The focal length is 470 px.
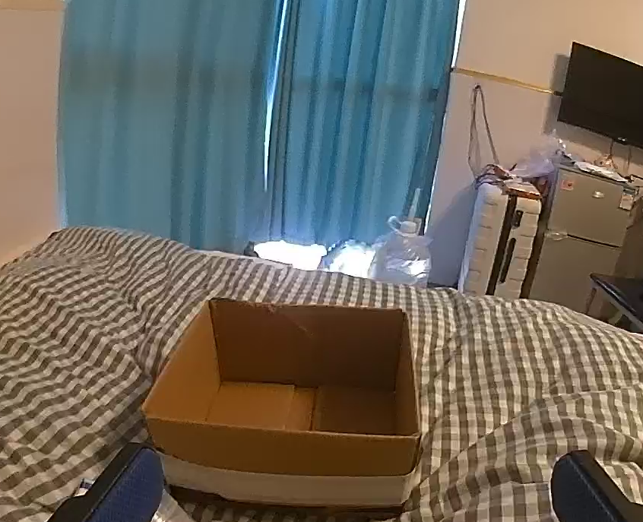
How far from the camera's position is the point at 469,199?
238.0cm

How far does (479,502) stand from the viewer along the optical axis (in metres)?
0.308

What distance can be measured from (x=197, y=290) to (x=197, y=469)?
400 mm

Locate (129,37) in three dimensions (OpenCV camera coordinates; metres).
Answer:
(-0.592, -0.694, 1.238)

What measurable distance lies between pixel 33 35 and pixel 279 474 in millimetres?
1008

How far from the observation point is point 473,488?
1.128 ft

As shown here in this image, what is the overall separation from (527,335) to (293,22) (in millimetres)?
2274

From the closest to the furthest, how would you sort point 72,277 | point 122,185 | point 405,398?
point 405,398, point 72,277, point 122,185

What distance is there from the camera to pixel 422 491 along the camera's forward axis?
0.376 metres

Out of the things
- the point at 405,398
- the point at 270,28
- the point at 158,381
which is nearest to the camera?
the point at 158,381

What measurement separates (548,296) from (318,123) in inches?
58.65

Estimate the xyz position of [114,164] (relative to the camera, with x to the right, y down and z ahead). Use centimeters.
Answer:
(-64.4, -31.1, 134.2)

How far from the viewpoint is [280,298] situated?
69.0cm

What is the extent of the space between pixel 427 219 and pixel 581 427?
2184 millimetres

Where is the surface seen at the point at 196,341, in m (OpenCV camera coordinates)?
(-0.128, 0.079, 0.460)

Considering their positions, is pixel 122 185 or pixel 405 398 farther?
pixel 122 185

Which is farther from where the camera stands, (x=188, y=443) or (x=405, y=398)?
(x=405, y=398)

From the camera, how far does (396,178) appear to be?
251.2 centimetres

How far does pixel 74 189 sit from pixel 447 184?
1.829 meters

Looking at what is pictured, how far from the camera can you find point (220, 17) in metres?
1.729

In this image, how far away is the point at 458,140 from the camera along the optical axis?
7.576 feet

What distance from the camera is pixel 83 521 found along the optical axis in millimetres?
69

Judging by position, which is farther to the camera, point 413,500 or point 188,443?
point 413,500
